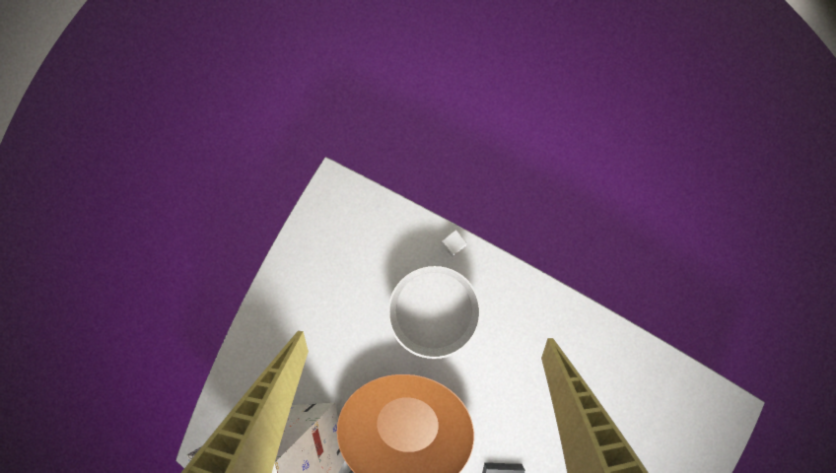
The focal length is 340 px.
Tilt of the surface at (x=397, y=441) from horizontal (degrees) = 0
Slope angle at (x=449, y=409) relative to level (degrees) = 46
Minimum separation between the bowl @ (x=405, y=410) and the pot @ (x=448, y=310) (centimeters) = 3.0
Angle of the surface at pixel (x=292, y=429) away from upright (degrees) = 0
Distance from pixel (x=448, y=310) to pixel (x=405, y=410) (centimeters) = 17.3
